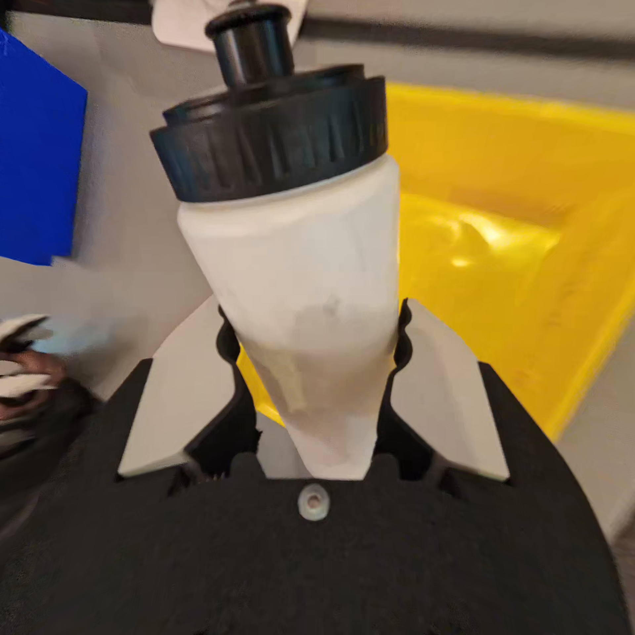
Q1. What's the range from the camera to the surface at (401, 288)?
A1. 27.2 centimetres

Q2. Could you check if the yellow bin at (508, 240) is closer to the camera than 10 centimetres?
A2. no

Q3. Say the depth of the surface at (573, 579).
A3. 4.4 centimetres

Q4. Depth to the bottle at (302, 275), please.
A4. 7.2 centimetres

